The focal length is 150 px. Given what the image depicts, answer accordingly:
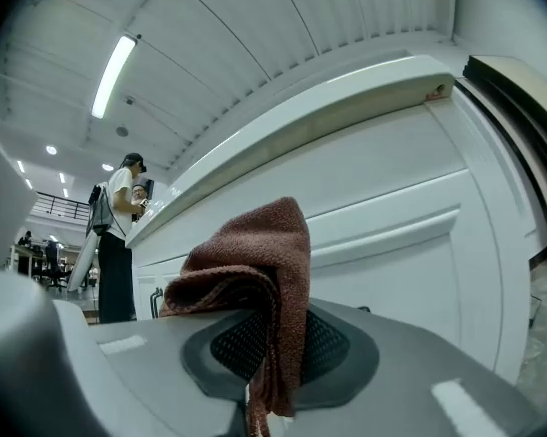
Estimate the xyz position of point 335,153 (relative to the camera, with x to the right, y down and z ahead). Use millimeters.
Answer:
(70, -75, 157)

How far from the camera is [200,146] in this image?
250.0 centimetres

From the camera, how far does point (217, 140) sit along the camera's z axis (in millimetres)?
2307

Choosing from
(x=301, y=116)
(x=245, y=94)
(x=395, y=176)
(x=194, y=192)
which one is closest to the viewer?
(x=395, y=176)

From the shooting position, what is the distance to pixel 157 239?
1.241 feet

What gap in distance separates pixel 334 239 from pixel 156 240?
18.48 inches

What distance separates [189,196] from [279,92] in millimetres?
2187

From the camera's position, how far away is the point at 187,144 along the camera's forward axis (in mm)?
2609

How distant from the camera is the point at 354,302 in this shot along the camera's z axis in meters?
0.124

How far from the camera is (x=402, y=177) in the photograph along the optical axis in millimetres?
114

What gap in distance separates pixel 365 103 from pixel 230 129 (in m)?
2.513

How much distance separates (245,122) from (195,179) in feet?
7.413

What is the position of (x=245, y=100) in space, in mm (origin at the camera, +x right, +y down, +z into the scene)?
(-445, -1739, 1917)

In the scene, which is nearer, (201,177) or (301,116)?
(301,116)

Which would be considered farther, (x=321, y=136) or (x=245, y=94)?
(x=245, y=94)

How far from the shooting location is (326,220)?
0.478 ft

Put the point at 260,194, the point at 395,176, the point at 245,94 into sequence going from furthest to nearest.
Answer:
1. the point at 245,94
2. the point at 260,194
3. the point at 395,176

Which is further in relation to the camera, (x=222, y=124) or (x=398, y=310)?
(x=222, y=124)

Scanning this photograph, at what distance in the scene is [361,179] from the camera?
0.449 feet

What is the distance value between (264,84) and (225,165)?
2.351 m

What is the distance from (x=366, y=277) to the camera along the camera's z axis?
0.402ft

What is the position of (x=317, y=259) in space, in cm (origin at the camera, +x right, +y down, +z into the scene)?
(4.5, 4.2, 14.7)

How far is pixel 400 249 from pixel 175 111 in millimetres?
3019
